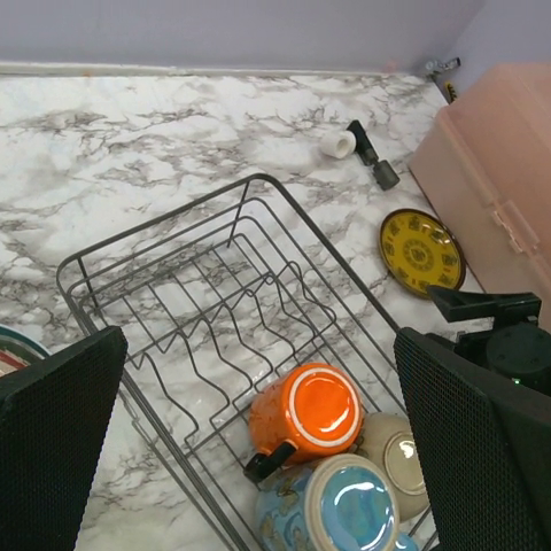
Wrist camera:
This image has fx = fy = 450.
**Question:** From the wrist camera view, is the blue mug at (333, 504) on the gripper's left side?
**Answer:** no

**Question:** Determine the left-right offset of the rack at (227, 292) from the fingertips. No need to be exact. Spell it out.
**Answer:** five centimetres to the left

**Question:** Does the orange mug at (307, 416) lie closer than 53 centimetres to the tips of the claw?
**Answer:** yes

